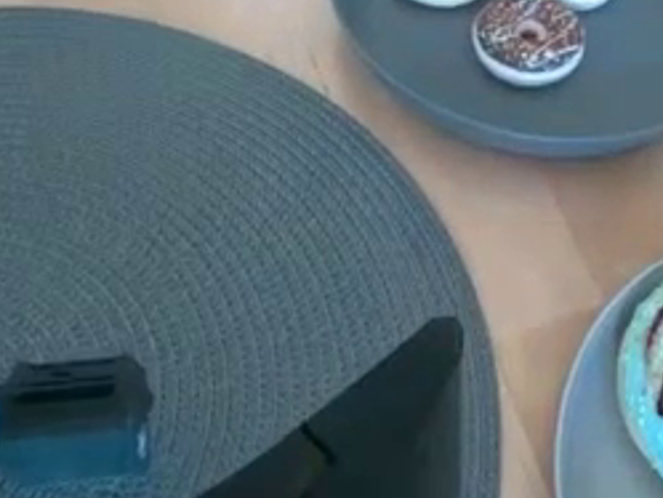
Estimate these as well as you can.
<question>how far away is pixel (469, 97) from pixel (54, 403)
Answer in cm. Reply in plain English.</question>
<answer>The Euclidean distance from pixel (54, 403) to pixel (469, 97) measures 21.2 centimetres.</answer>
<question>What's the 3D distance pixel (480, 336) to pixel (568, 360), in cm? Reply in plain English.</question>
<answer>Measured point to point, pixel (480, 336) and pixel (568, 360) are 3.2 centimetres apart.</answer>
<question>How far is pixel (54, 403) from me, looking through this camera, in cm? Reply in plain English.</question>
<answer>The depth at pixel (54, 403) is 22.2 centimetres.</answer>
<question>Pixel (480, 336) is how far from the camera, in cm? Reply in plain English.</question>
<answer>From where the picture was taken, pixel (480, 336) is about 30.4 centimetres away.</answer>
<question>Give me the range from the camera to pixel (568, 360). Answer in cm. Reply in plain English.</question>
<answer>In camera coordinates, pixel (568, 360) has a depth of 29.8 centimetres.</answer>
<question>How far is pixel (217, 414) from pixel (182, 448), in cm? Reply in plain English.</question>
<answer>The straight-line distance between pixel (217, 414) and pixel (182, 448) is 1.5 centimetres.</answer>
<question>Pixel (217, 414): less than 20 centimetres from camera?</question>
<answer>No.</answer>
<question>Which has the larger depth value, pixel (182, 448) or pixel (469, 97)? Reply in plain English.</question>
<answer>Between pixel (182, 448) and pixel (469, 97), the more distant from the lens is pixel (469, 97).</answer>
